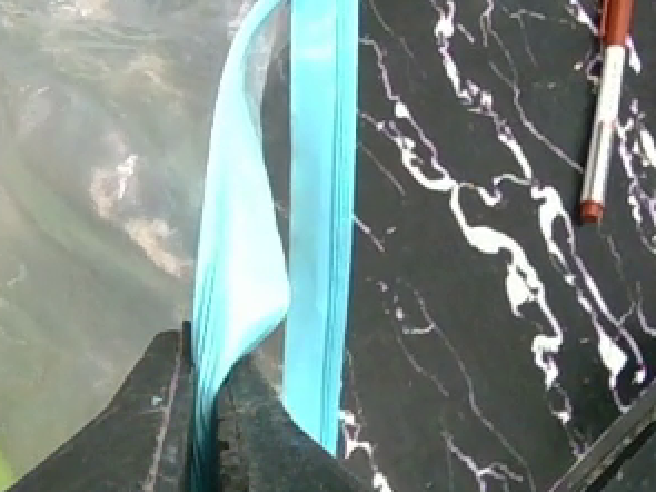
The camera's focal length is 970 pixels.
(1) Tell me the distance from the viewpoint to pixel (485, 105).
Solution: ~46.8 cm
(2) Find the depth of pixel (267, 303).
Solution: ~12.9 cm
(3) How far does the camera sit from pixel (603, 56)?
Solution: ~51.7 cm
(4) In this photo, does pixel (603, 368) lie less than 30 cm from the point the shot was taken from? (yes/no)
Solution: no
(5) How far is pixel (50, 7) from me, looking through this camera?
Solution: ~35.3 cm
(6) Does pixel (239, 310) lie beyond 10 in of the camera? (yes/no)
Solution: no
